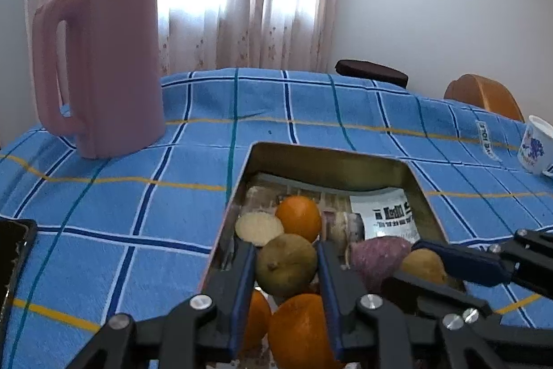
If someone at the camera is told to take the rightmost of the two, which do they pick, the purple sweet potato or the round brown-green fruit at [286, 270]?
The purple sweet potato.
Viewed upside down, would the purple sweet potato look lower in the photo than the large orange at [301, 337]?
Yes.
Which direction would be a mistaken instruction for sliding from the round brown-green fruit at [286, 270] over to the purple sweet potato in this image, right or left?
Left.
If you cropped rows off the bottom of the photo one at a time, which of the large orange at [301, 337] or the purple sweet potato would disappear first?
The large orange.
